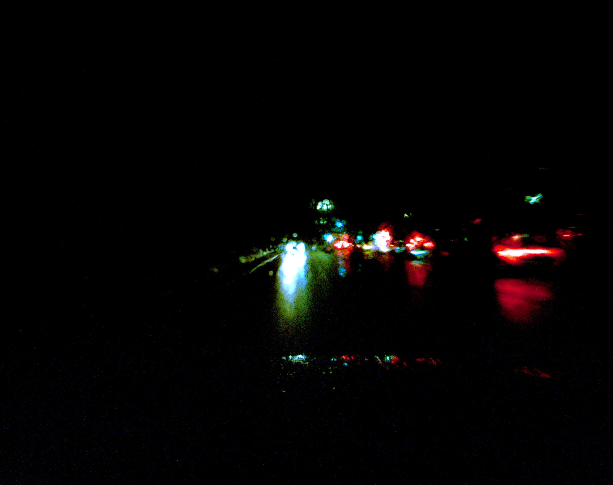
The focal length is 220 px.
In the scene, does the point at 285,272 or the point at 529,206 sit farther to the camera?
the point at 529,206

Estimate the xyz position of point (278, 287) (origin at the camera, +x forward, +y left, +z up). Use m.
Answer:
(8.18, 1.13, -1.60)

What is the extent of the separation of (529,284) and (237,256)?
13.6m

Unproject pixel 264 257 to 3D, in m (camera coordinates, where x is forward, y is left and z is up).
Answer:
(20.66, 4.15, -1.22)

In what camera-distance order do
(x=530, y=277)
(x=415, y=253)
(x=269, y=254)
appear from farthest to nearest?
(x=269, y=254) > (x=415, y=253) > (x=530, y=277)

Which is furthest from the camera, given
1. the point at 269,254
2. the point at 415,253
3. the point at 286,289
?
the point at 269,254

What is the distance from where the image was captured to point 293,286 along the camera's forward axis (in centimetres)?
817

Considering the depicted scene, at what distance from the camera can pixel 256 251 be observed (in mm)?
18885

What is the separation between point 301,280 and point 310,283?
1.11m

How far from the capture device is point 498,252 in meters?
8.62

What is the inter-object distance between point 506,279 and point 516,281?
29 centimetres

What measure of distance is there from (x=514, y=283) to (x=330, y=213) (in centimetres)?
2243

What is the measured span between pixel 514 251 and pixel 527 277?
111cm

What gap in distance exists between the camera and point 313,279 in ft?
31.8

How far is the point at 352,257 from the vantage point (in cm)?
2112

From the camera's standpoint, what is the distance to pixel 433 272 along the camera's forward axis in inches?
417

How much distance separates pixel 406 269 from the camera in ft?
39.1

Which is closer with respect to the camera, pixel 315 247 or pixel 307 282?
pixel 307 282

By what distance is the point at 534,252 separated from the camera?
7938 mm

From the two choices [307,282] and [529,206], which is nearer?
[307,282]

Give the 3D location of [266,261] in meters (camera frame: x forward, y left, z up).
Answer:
(18.00, 3.46, -1.35)

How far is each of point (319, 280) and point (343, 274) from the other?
194 centimetres

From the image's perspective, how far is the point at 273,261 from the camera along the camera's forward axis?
19173 millimetres
